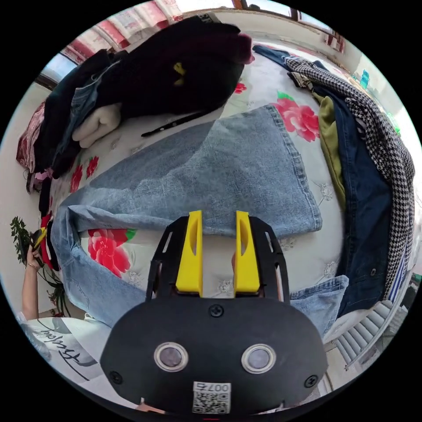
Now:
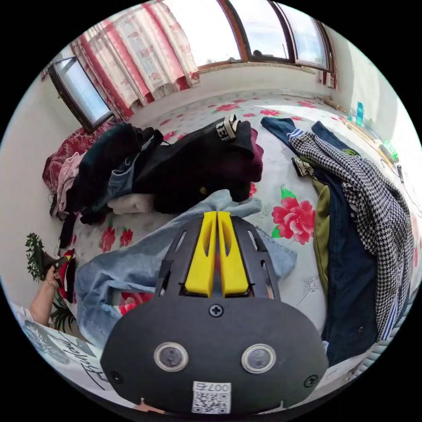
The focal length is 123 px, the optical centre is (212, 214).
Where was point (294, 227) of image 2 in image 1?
[296, 123]
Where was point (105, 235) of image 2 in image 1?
[74, 176]
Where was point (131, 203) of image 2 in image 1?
[94, 118]
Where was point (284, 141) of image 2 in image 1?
[279, 63]
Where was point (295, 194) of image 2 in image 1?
[293, 98]
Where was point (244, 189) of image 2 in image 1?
[231, 67]
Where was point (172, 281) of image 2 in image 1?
on the gripper
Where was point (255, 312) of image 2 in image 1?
on the gripper
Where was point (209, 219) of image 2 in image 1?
moved
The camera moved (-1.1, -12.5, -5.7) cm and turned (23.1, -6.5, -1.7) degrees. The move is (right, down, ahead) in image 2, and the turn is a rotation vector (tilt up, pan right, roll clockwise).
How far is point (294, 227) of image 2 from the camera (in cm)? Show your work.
Match in image 1: (296, 123)
Lens distortion: too large to triangulate
Estimated depth ≈ 25.7 cm
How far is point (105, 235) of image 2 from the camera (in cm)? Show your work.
Match in image 1: (74, 176)
Lens distortion: too large to triangulate
Estimated depth ≈ 43.6 cm
